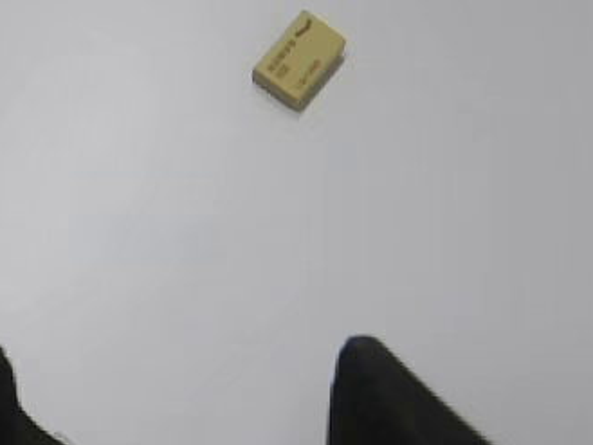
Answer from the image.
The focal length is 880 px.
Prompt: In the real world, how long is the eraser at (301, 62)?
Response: The physical length of the eraser at (301, 62) comes to roughly 3.4 centimetres.

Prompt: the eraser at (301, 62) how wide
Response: Side to side, the width of the eraser at (301, 62) is about 2.4 centimetres.

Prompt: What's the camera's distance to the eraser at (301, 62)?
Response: The image puts the eraser at (301, 62) at a depth of 33.0 centimetres.

